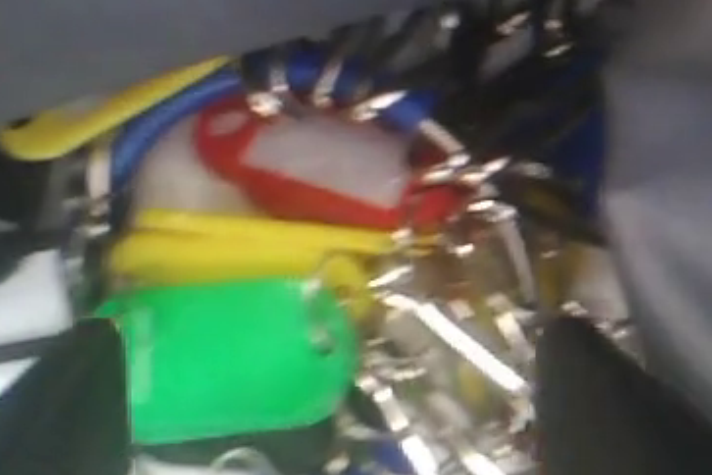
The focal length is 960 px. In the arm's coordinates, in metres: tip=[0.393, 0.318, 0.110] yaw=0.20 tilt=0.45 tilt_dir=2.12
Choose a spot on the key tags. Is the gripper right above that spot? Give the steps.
Key tags: at (236, 356)
Going straight down, the gripper lands at: (365, 358)
Gap right in the image ≈ -0.020 m
Gap up in the image ≈ 0.001 m
Image right, in the arm's axes = (cos(yaw), sin(yaw)) = (cos(0.20), sin(0.20)) = (0.980, 0.199)
Image up, in the arm's axes = (-sin(yaw), cos(yaw)) = (-0.199, 0.980)
Move = gap right · image right + gap up · image up = -0.020 · (0.980, 0.199) + 0.001 · (-0.199, 0.980) = (-0.020, -0.003) m
New position = tip + move = (0.393, 0.318) + (-0.020, -0.003) = (0.373, 0.315) m
Length of the move = √((-0.020)² + (-0.003)²) = 0.02022 m
Lined up (within 0.02 m)? 0.02022 ≥ 0.02, so no
